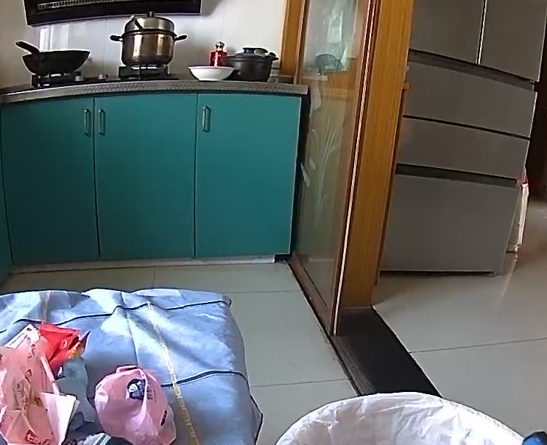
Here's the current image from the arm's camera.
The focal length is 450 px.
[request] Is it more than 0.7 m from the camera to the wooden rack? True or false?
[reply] This photo doesn't show any wooden rack.
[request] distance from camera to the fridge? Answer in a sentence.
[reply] The photo places the fridge at a depth of 1.74 m.
